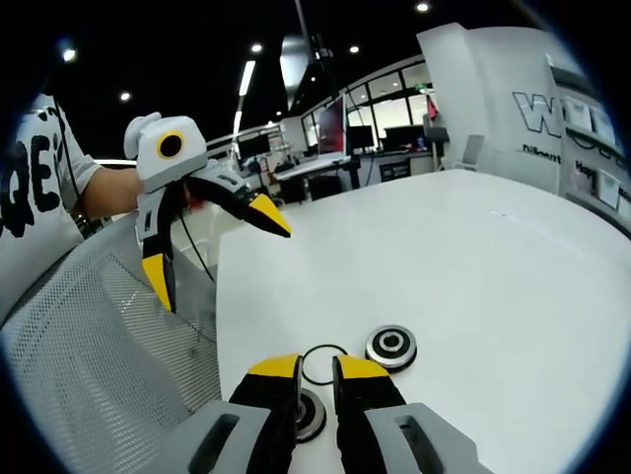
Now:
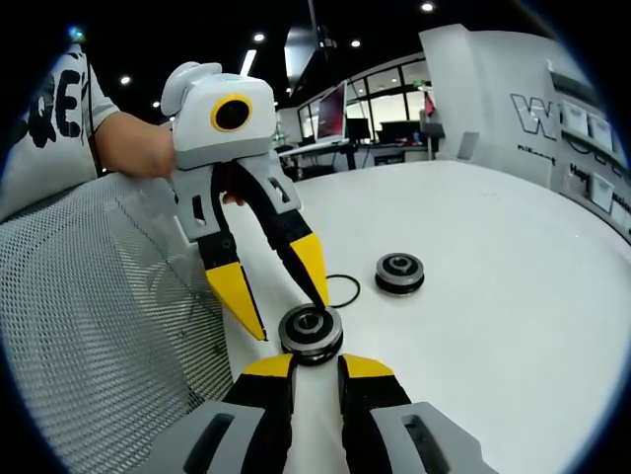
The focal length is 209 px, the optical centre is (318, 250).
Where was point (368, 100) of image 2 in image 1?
[370, 105]
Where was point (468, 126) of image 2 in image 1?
[472, 129]
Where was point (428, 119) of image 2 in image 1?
[431, 124]
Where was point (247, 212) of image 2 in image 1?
[245, 248]
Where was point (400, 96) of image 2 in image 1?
[402, 100]
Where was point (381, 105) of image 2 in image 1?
[383, 110]
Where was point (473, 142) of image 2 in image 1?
[478, 145]
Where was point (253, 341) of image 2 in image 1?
hidden
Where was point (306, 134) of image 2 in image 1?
[310, 143]
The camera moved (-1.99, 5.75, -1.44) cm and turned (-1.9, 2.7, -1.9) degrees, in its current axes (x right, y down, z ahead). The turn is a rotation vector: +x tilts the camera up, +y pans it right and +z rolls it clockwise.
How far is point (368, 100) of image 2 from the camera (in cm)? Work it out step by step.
Match in image 1: (370, 105)
Lens distortion: too large to triangulate
Depth by eye ≈ 301.1 cm
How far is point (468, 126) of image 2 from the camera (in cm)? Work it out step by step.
Match in image 1: (472, 129)
Lens distortion: too large to triangulate
Depth by eye ≈ 139.1 cm
